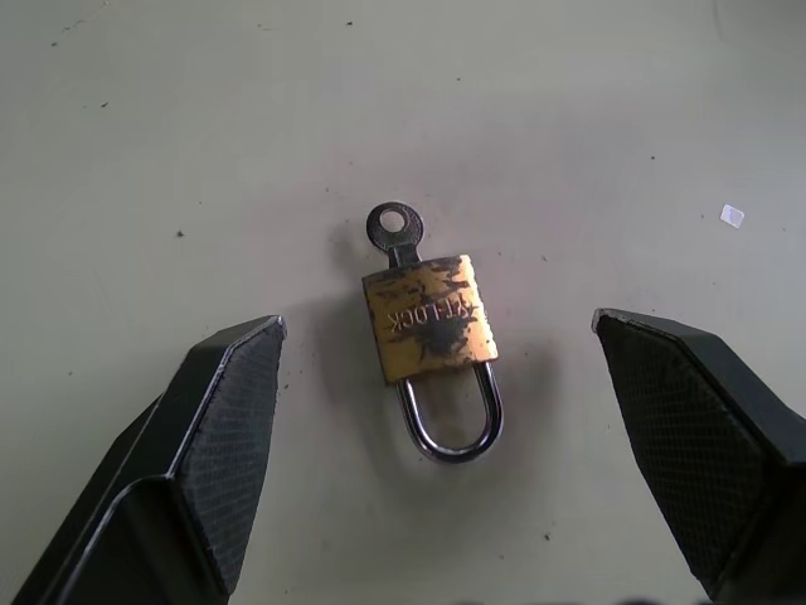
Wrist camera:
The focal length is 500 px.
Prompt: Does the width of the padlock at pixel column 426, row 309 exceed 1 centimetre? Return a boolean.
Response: true

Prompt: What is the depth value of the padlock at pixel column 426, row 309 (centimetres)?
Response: 10.0

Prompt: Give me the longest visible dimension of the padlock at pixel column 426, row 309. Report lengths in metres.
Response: 0.058

